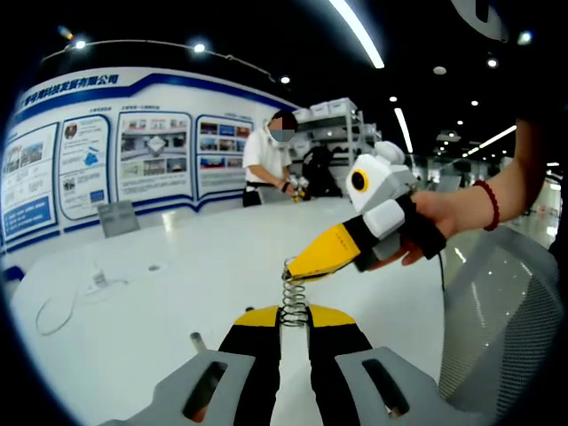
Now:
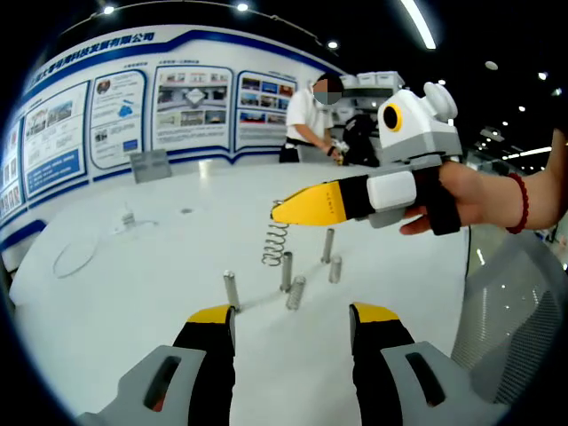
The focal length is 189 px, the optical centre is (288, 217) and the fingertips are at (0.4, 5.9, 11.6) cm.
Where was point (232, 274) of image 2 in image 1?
[197, 335]
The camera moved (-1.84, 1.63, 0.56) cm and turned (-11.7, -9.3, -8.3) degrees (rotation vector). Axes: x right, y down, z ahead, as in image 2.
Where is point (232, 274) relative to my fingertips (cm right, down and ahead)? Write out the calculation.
Same point in image 1: (197, 335)
Lens distortion: too large to triangulate
Depth ~ 17.7 cm
Right of the camera ~ -5.7 cm
Down from the camera ~ 5.7 cm
From the fingertips = (right, down, depth) - fingertips = (-5.7, 5.7, 17.7) - (0.4, 5.9, 11.6) = (-6.1, -0.2, 6.1) cm
Would closing now pinch that exact spot? no
